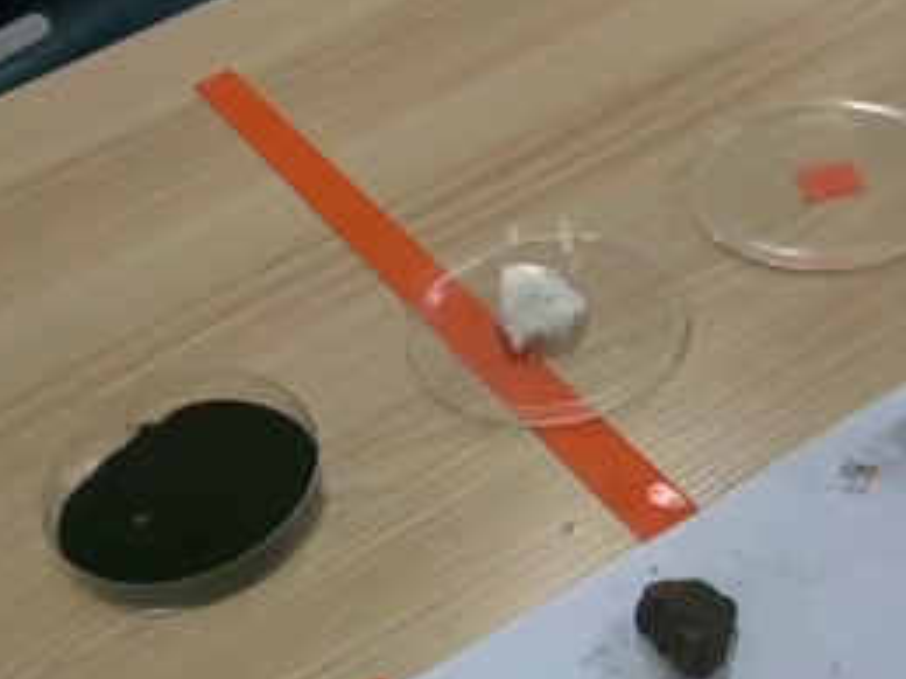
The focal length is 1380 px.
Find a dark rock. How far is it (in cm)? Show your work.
Position in the image: (683, 614)
Edge pixels: (687, 582), (687, 677)
Size in pixels = 677 - 582 = 95 px
Physical size ~ 2.4 cm
Depth = focal length * physical size / size in pixels = 1380 * 2.4 / 95 = 34.9 cm
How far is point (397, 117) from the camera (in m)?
0.56
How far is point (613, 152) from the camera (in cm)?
51.6
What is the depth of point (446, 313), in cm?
46.9
